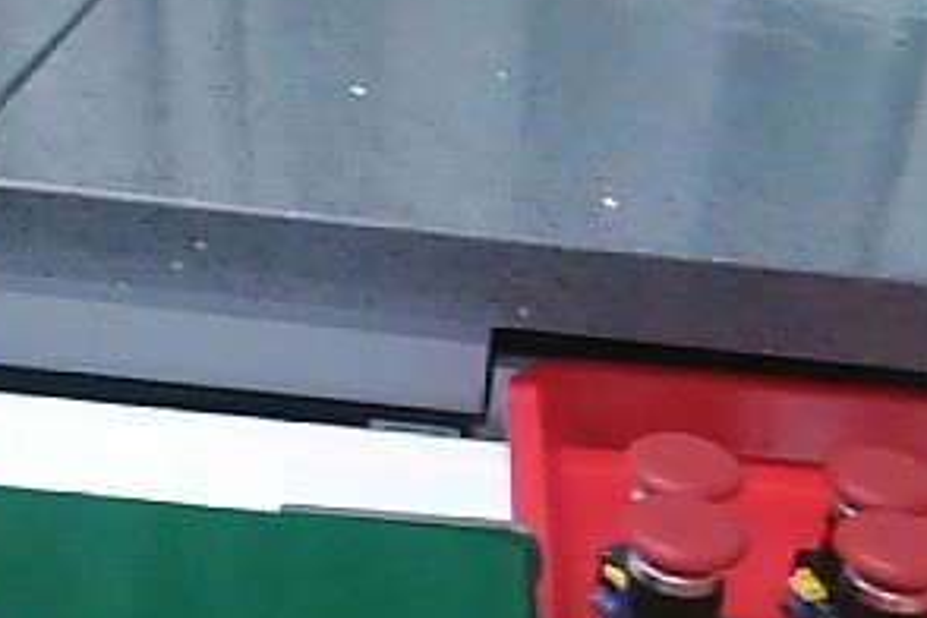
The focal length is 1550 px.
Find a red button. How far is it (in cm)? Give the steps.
Pixel: (685, 534)
Edge pixels: (625, 534), (745, 534)
Apparent size = 745 − 625 = 120 px
Real size ≈ 3.6 cm
Distance from the camera = focal length × real size / apparent size = 1550 × 3.6 / 120 = 46.5 cm
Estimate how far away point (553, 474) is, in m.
0.610
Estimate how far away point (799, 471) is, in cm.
64.2
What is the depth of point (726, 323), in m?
0.607
